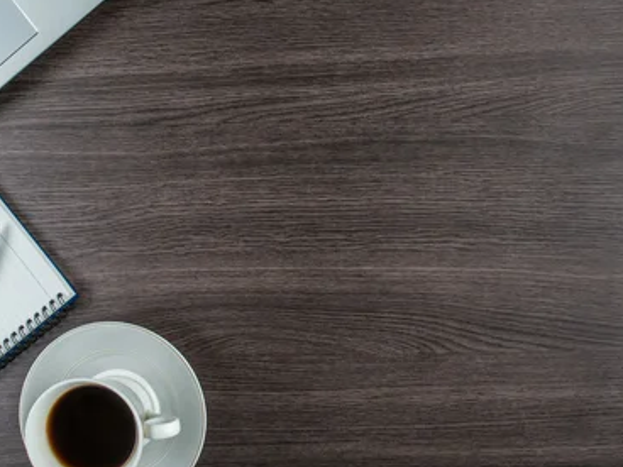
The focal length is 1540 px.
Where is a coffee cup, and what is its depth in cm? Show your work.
Position in the image: (93, 432)
Opposite edges: (33, 462), (158, 400)
Size in pixels = √((158 − 33)² + (462 − 400)²) = 140 px
Actual size ≈ 11.0 cm
Depth = focal length × actual size / size in pixels = 1540 × 11.0 / 140 = 121.0 cm
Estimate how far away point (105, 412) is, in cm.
121.9
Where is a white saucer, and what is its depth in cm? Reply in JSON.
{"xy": [165, 383], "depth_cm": 125.6}
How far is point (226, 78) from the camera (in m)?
1.271
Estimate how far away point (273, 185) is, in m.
1.269
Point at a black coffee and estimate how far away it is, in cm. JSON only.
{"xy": [92, 430], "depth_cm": 121.8}
